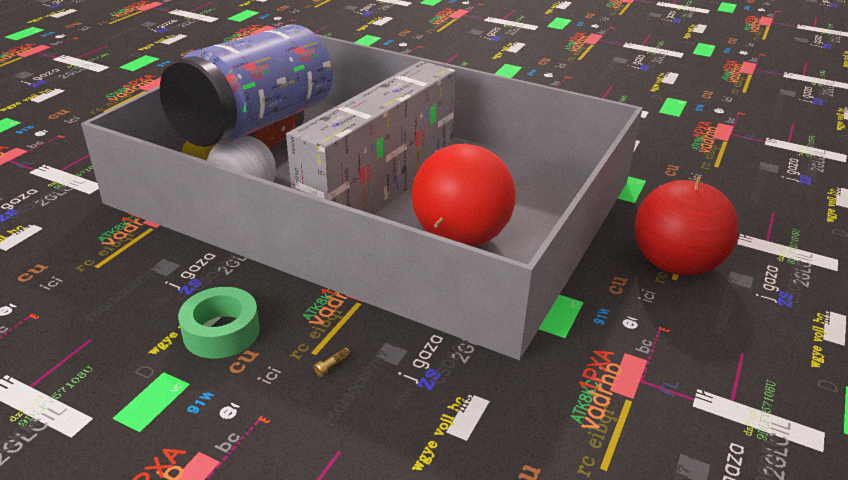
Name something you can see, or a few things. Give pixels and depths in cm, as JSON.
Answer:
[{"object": "bolt", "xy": [330, 362], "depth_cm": 47.0}]

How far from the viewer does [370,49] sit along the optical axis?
0.728m

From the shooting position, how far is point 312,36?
63.5 centimetres

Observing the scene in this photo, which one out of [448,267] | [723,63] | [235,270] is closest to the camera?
[448,267]

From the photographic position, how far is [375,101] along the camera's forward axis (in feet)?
1.937

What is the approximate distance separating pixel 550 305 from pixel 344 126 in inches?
7.93

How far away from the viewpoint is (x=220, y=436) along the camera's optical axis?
42.9 cm

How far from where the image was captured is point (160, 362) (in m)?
0.476

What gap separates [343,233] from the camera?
0.503 metres

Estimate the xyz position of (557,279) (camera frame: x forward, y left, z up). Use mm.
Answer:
(519, -94, -28)

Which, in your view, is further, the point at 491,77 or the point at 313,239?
the point at 491,77

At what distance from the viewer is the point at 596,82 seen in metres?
0.857

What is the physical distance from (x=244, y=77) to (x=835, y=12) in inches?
36.77

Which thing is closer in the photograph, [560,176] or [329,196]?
[329,196]

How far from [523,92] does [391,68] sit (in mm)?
139

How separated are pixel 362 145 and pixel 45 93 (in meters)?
0.441

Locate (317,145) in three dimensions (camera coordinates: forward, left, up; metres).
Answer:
(0.530, 0.076, 0.068)

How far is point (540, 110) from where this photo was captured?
0.673m
